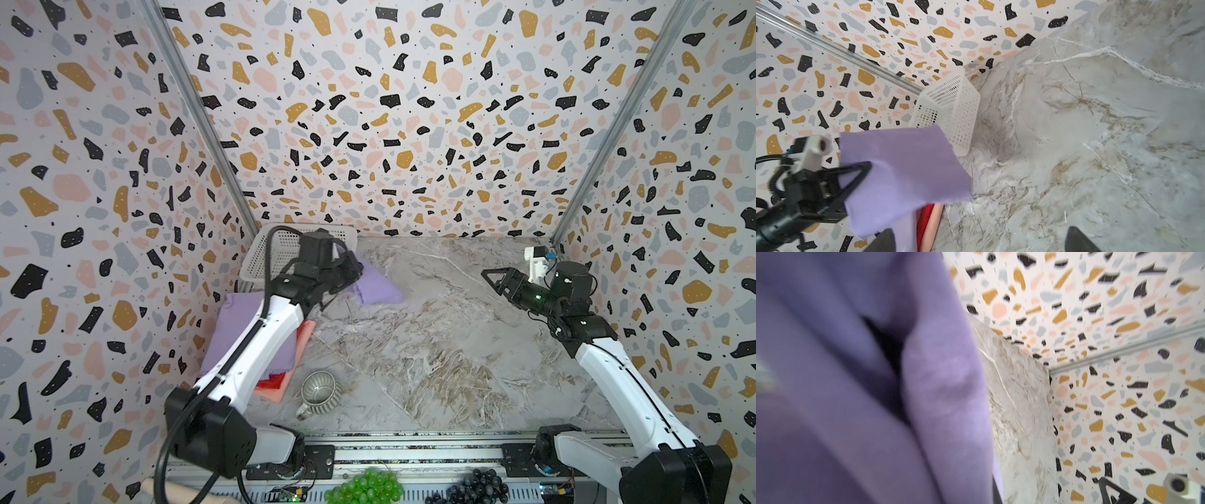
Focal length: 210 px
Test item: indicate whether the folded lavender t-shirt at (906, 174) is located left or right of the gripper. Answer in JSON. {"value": "left"}
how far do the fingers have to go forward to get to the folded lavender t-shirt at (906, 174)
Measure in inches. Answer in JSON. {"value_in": 7.8}
